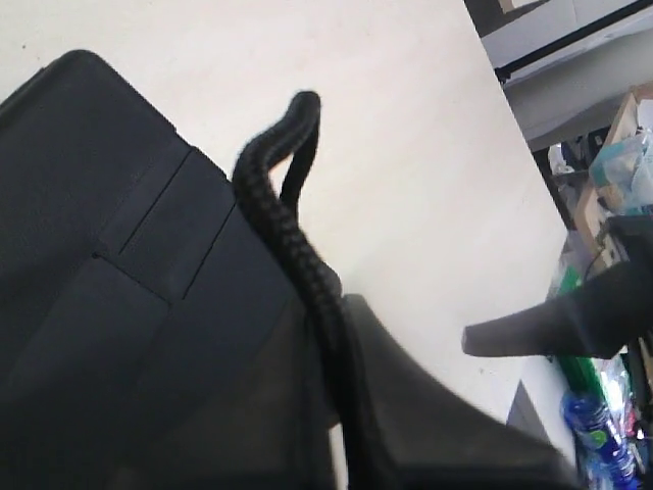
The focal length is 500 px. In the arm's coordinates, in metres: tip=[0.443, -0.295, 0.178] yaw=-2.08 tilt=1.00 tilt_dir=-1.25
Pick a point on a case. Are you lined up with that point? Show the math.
Case: pixel (93, 256)
Going straight down, the gripper lands at: (83, 369)
Offset right in the image ≈ -0.003 m
Offset up in the image ≈ 0.048 m
Image right, in the arm's axes = (cos(yaw), sin(yaw)) = (cos(-2.08), sin(-2.08)) = (-0.487, -0.873)
Image up, in the arm's axes = (-sin(yaw), cos(yaw)) = (0.873, -0.487)
Move = offset right × image right + offset up × image up = -0.003 × (-0.487, -0.873) + 0.048 × (0.873, -0.487) = (0.043, -0.021) m
New position = tip + move = (0.443, -0.295) + (0.043, -0.021) = (0.486, -0.316) m
Length of the move = √(0.043² + (-0.021)²) = 0.048 m
Lined up (within 0.02 m)? 0.048 ≥ 0.02, so no
